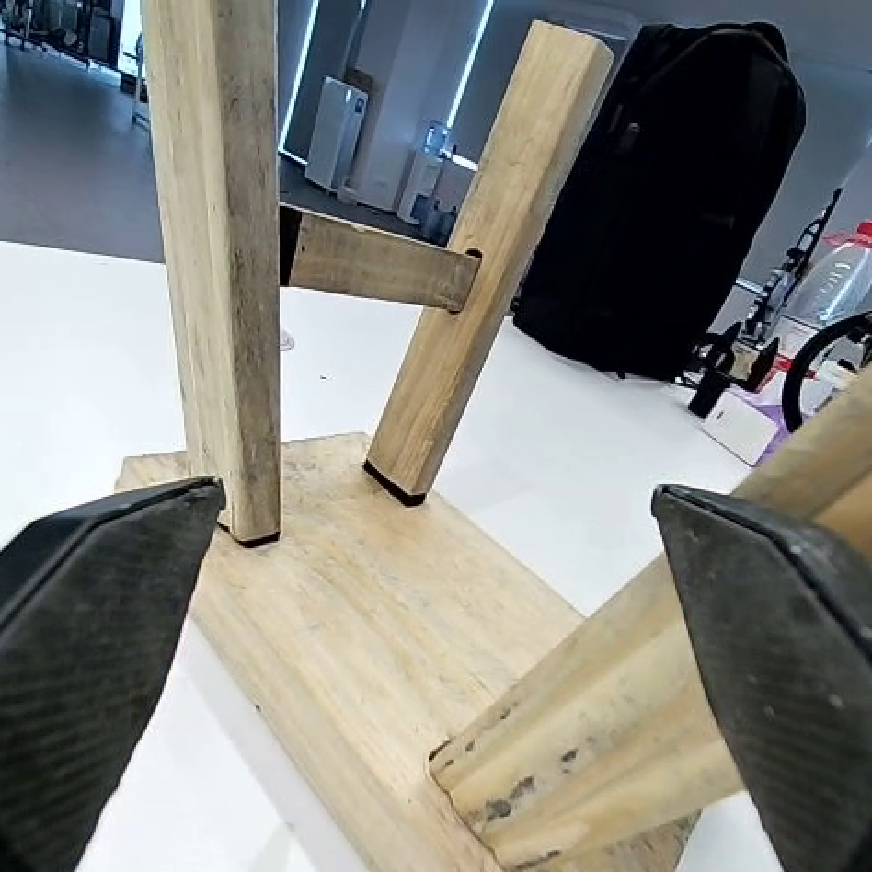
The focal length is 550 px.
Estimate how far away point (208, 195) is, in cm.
14.3
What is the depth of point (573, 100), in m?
0.22
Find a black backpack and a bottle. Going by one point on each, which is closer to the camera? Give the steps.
Black backpack: pixel (679, 170), depth ≈ 70.5 cm
Bottle: pixel (834, 289), depth ≈ 78.5 cm
Comparison: 70.5 < 78.5
Answer: black backpack
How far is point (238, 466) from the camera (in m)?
0.18
